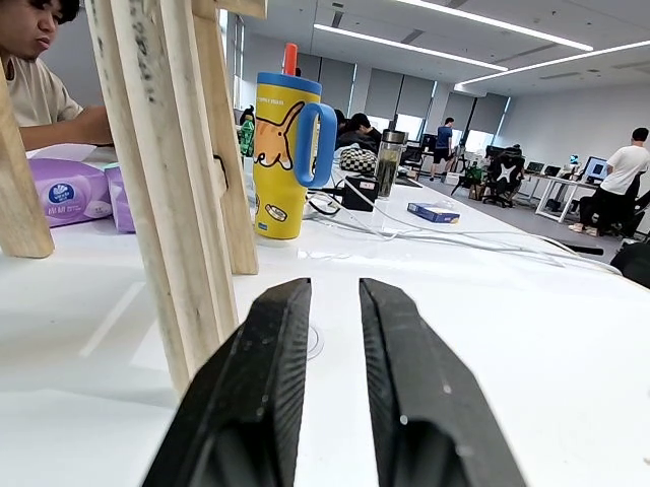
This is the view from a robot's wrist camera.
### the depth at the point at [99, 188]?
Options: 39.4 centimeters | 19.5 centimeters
39.4 centimeters

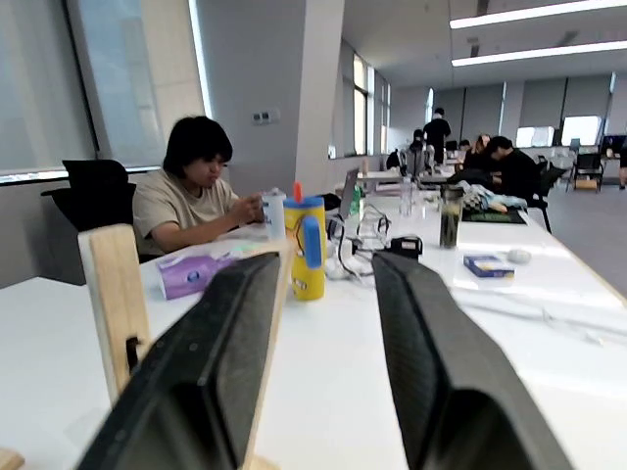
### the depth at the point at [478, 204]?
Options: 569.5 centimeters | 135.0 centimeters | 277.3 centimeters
135.0 centimeters

